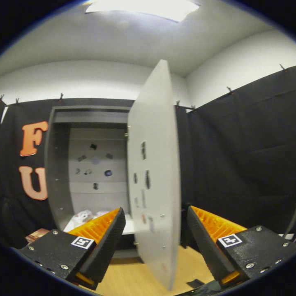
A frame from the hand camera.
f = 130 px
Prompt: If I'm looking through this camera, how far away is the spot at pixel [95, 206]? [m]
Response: 0.679m

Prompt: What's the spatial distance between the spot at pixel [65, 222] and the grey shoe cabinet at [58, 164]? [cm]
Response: 32.0cm

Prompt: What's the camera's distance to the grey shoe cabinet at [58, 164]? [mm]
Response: 533mm

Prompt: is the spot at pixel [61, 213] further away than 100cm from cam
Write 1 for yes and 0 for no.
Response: 0

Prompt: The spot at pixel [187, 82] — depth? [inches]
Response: 81.8in

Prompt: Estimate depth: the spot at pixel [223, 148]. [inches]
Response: 38.2in

